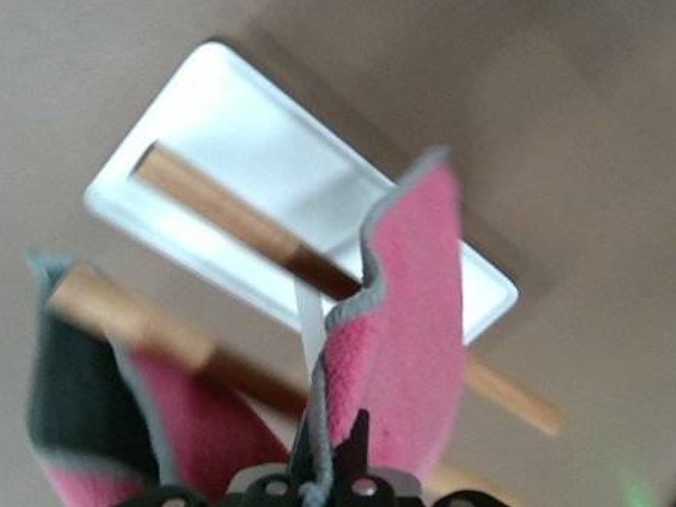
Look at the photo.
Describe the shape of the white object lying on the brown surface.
It is a rectangle with rounded corners.
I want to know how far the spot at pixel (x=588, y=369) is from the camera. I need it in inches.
Approx. 17.0 in
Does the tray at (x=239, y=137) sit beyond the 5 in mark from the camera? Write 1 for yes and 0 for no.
1
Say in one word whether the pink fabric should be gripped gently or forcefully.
Gently
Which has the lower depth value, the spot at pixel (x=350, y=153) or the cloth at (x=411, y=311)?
The cloth at (x=411, y=311)
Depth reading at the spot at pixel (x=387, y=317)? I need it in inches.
Approx. 7.1 in
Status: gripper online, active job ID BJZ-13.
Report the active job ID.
BJZ-13
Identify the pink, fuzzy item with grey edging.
It is a piece of cloth.
